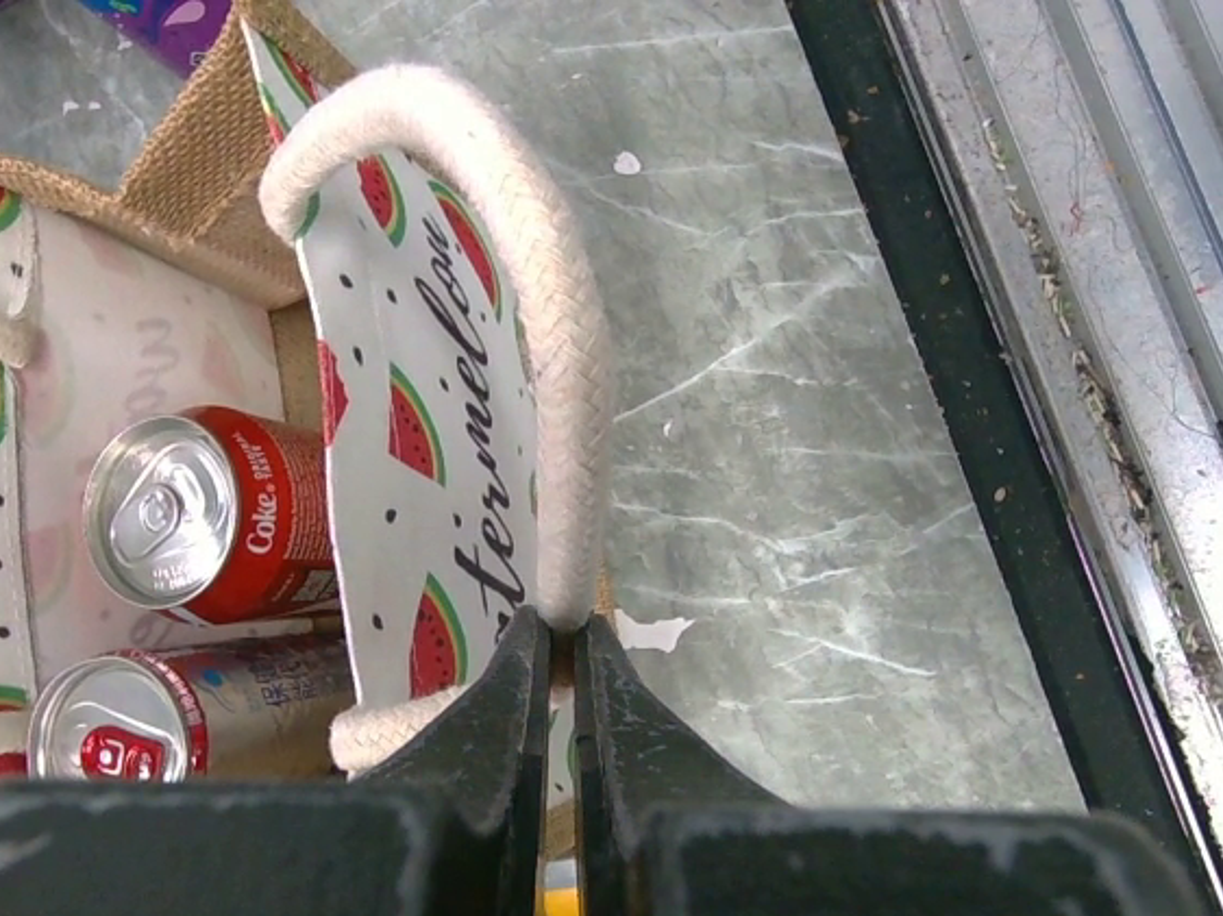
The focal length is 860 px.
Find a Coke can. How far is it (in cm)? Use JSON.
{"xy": [203, 512], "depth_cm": 23.2}
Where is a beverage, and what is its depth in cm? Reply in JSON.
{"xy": [238, 708], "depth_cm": 22.5}
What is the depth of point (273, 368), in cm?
35.2
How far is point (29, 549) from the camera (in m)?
0.243
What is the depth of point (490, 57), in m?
0.342
